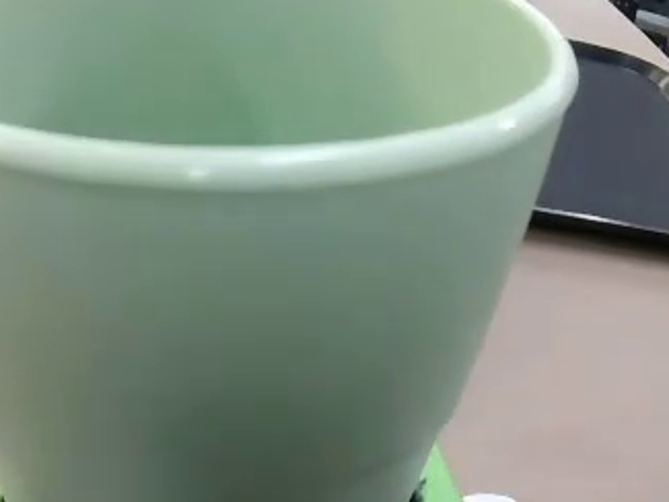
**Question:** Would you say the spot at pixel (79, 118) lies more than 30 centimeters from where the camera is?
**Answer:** No.

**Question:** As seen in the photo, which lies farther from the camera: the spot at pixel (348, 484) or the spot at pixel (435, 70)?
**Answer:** The spot at pixel (435, 70).

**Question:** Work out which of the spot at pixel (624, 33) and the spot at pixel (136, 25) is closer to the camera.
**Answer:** The spot at pixel (136, 25).

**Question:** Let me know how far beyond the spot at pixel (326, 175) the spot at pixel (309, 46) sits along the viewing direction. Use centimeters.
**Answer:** About 5.9 centimeters.

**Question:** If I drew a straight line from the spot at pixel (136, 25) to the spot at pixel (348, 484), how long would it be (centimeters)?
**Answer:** About 7.3 centimeters.

